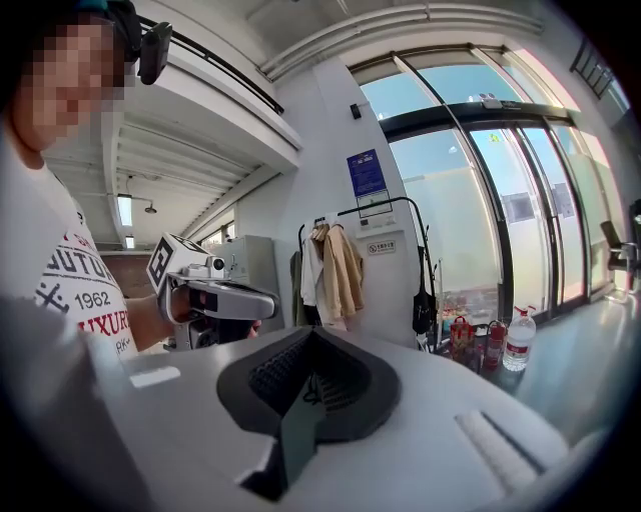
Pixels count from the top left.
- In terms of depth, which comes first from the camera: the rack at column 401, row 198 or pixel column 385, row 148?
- Closer: the rack at column 401, row 198
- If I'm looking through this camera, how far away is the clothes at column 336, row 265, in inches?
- Its depth is about 41.3 in.
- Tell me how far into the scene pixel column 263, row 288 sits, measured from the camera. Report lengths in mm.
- 1707 mm, roughly.
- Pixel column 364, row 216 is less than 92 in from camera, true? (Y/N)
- Y.
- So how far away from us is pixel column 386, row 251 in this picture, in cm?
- Roughly 129.8 cm.
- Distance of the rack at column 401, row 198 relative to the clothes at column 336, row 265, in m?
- Just about 0.714 m.
